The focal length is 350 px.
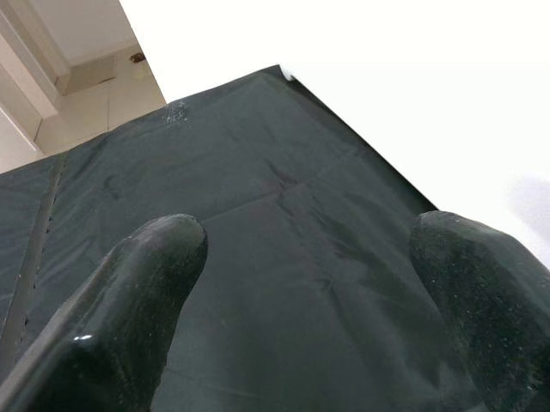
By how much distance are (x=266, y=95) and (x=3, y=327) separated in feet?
1.44

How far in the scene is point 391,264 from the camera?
0.30 meters

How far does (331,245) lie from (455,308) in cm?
24.9

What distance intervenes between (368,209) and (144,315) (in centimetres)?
30.6

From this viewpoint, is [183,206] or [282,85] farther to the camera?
[282,85]

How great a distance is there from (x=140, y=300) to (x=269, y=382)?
215 millimetres

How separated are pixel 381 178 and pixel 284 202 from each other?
0.350 ft

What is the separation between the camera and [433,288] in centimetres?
9.0

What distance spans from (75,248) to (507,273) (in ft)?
1.44

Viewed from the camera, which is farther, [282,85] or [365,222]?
[282,85]

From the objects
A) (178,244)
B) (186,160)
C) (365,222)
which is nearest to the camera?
(178,244)

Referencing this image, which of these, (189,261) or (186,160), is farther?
(186,160)

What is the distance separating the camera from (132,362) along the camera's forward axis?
0.06m

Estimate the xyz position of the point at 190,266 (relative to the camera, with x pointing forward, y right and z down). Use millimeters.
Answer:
(85, -22, 15)

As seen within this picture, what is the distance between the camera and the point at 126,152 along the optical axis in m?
0.52

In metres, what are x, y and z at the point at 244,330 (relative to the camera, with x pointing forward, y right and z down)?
(0.280, -0.028, 0.100)

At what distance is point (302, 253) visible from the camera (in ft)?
1.07

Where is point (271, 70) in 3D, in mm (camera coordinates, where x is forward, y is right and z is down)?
(615, -16, -236)

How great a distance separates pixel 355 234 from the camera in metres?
0.33

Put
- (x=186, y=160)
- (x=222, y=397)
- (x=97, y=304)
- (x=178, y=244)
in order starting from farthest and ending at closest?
(x=186, y=160) → (x=222, y=397) → (x=178, y=244) → (x=97, y=304)

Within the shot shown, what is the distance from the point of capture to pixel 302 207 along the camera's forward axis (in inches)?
14.48

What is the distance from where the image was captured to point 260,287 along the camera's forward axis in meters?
0.31

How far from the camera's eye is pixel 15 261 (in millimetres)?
409
